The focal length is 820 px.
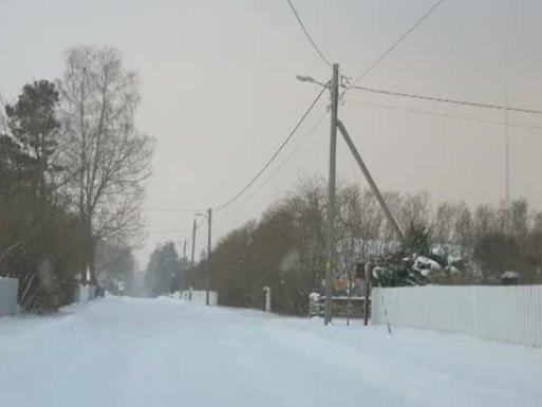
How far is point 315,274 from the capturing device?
161 ft

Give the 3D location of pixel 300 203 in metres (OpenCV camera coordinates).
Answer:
(1.95, 0.00, 54.06)

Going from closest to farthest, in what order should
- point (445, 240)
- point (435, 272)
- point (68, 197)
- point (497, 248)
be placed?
point (435, 272) < point (68, 197) < point (497, 248) < point (445, 240)

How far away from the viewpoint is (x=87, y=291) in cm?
6305

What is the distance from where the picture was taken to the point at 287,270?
5279 centimetres

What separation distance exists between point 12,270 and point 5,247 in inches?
36.1

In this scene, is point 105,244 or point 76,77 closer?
point 76,77

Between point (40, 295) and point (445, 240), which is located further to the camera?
point (445, 240)

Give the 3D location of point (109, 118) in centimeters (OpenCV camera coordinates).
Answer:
(-1072, -561, 5413)

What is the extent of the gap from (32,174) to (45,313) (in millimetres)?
19455

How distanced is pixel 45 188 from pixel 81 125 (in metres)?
6.62

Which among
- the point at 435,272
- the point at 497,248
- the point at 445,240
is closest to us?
the point at 435,272

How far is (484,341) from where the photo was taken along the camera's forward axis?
19501mm

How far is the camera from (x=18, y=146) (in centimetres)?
5514

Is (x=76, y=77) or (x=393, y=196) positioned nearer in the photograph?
(x=76, y=77)

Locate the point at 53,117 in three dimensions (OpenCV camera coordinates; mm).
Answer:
(-14410, -5667, 53953)

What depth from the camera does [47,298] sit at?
33.5 metres

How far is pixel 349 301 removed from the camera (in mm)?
36311

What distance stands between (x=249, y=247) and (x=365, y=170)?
33.5 m

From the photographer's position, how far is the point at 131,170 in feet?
183

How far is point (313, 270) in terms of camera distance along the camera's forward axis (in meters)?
49.3

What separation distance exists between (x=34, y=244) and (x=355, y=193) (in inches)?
1266

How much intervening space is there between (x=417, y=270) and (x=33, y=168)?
3097cm
